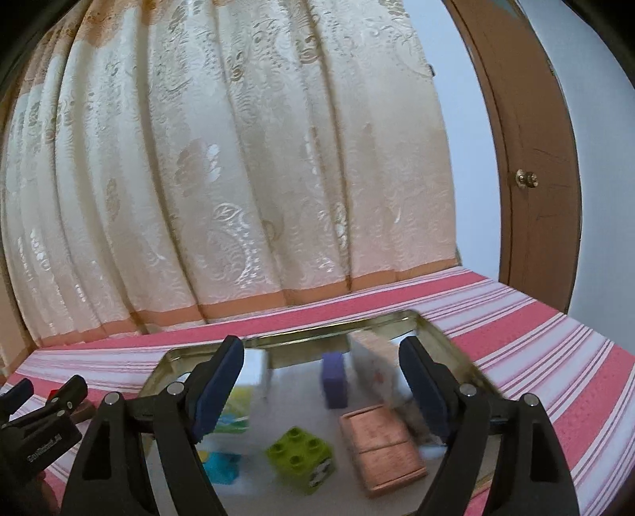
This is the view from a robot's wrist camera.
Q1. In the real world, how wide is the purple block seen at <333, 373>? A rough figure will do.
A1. 0.02 m.

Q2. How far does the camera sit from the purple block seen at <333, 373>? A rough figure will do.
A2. 0.19 m.

